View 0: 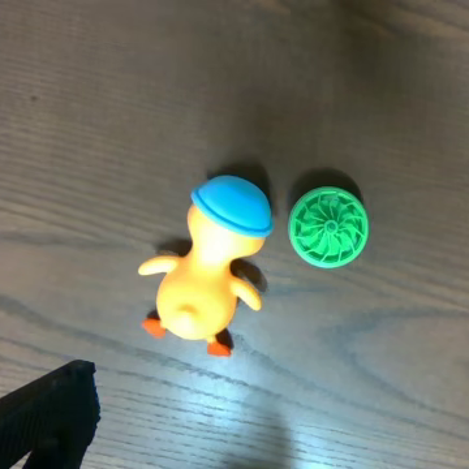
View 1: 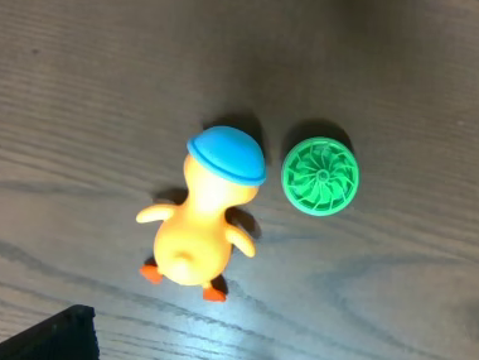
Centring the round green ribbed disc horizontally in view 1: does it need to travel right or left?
left
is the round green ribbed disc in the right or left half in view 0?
right
